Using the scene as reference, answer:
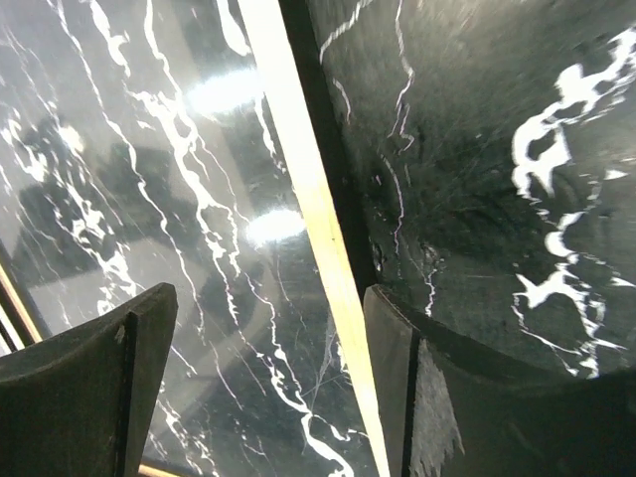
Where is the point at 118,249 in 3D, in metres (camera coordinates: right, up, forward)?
(-0.127, -0.007, 0.266)

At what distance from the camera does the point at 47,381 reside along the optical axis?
2.65 inches

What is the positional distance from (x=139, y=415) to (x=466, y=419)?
0.273 feet

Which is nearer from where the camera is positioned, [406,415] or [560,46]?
[406,415]

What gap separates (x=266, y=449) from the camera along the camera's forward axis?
0.29 m

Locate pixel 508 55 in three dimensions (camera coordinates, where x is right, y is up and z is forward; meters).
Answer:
(0.059, 0.058, 0.139)

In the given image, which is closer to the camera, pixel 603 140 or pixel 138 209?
pixel 603 140

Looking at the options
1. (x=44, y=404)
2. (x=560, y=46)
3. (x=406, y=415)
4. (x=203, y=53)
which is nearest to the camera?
(x=44, y=404)

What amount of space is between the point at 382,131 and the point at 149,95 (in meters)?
0.12

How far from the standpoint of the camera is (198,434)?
1.044 feet

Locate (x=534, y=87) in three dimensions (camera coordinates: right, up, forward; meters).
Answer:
(0.068, 0.047, 0.140)

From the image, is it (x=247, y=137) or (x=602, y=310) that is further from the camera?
(x=247, y=137)

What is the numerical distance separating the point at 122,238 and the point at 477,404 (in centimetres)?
24.5

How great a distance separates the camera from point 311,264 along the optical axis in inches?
8.10

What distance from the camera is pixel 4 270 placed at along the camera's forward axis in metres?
0.34

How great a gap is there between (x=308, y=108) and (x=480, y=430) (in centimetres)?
12.7

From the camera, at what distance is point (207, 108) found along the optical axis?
0.637ft

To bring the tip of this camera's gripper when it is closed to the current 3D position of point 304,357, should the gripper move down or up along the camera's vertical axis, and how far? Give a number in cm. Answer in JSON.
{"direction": "down", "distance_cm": 4.6}

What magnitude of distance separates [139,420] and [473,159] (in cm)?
13.5

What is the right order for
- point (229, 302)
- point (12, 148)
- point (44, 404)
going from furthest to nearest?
point (12, 148), point (229, 302), point (44, 404)

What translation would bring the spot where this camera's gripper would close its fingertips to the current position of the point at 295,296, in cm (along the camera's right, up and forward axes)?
(0.6, -1.0, 7.1)

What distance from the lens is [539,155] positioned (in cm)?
14.7

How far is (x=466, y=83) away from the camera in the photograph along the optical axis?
14.7 centimetres

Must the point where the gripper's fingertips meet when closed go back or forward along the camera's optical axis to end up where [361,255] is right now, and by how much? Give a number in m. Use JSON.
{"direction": "forward", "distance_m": 0.037}

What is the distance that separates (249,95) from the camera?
0.18 m

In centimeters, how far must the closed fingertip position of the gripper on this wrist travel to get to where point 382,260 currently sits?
6.1

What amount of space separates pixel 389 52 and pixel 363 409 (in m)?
0.16
